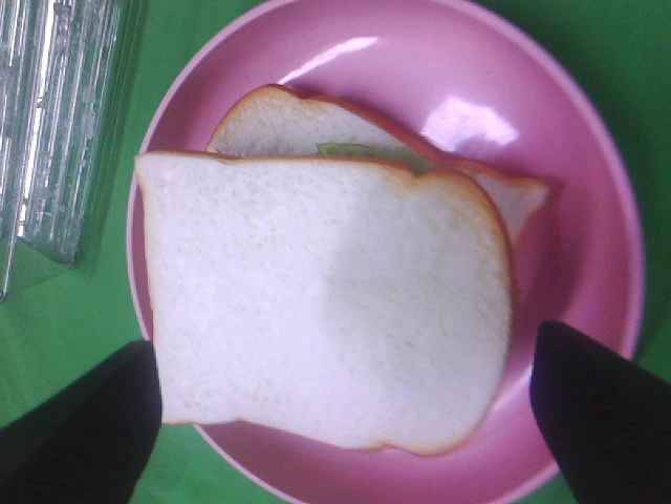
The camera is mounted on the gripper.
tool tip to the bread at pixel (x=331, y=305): 5.5 cm.
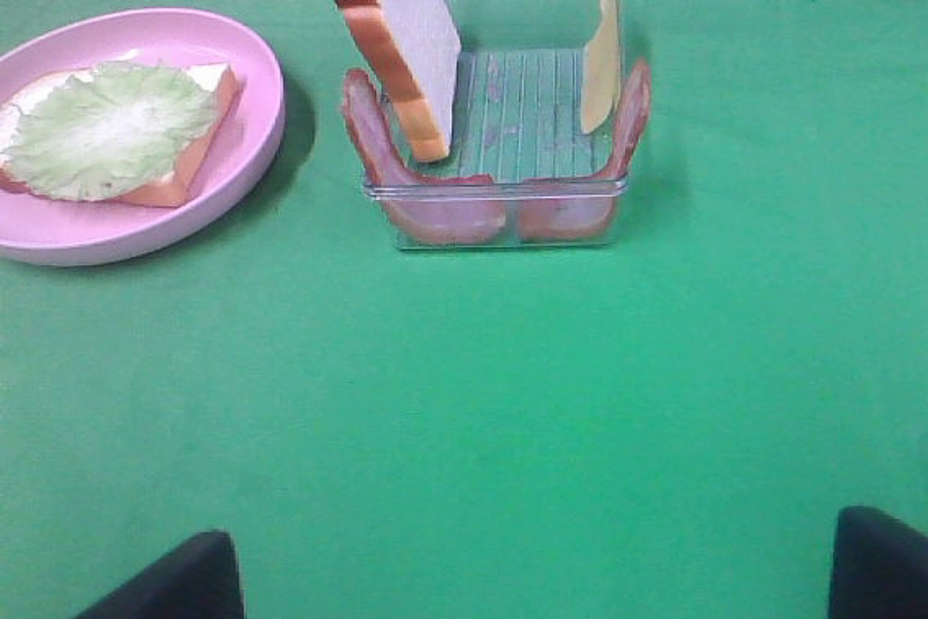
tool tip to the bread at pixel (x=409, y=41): 37.5 cm.
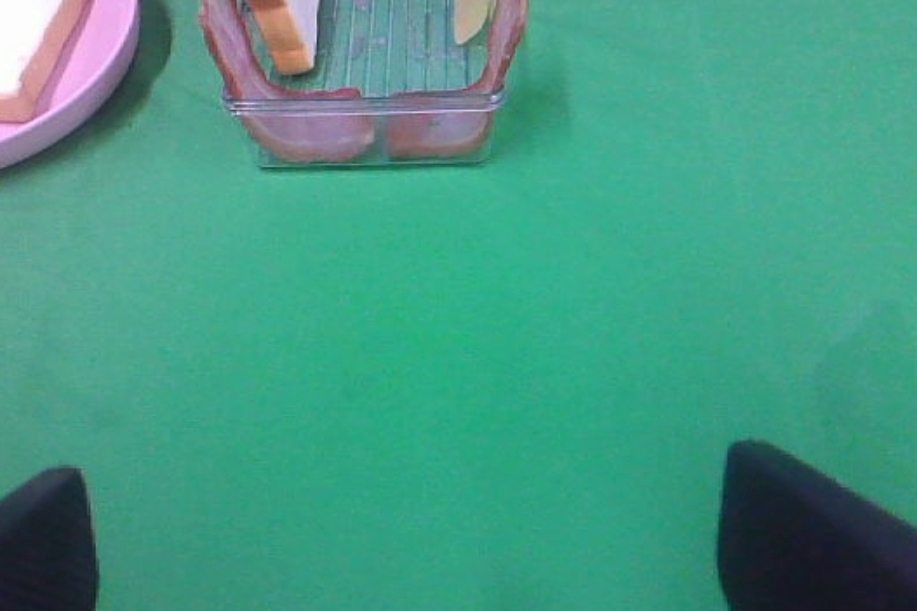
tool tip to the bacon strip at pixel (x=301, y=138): 31.9 cm.
